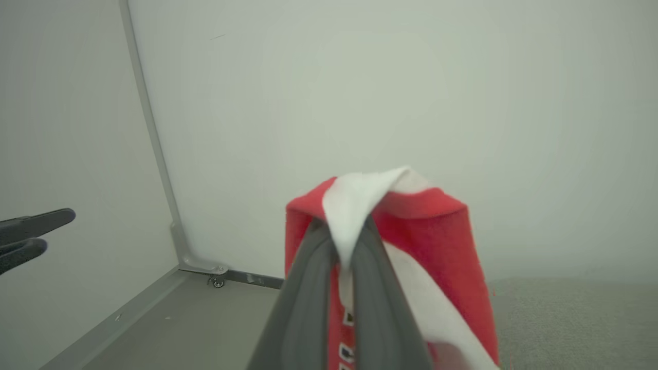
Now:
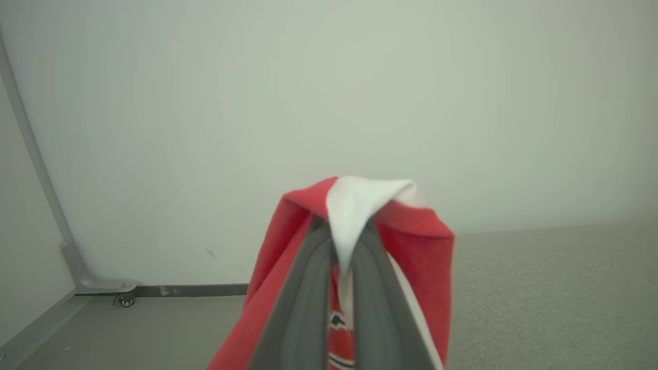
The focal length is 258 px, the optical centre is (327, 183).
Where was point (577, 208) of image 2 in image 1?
out of view
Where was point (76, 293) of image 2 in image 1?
[179, 268]
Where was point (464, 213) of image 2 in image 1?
[602, 248]
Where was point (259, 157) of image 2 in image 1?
[352, 160]
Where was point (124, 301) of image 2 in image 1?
[216, 282]
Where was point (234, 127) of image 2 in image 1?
[330, 128]
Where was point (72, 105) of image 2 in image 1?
[188, 102]
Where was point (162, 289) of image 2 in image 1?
[249, 276]
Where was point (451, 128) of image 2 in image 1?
[600, 140]
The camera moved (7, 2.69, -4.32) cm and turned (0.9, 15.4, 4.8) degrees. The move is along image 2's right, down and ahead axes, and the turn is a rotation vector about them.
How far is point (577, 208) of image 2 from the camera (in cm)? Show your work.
Same point in image 1: out of view, so can't triangulate
Depth ≈ 75.6 cm
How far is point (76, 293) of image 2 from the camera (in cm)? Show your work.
Same point in image 1: (179, 268)
Lens distortion: too large to triangulate
Depth ≈ 84.7 cm
